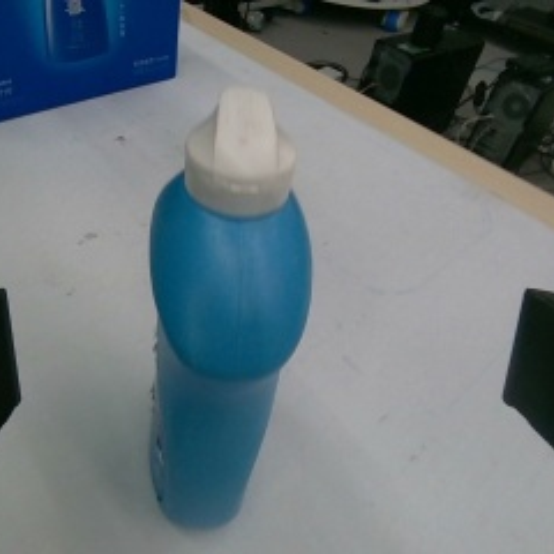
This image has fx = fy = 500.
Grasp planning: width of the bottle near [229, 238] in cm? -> Approximately 4.4 centimetres
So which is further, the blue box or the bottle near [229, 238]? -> The blue box
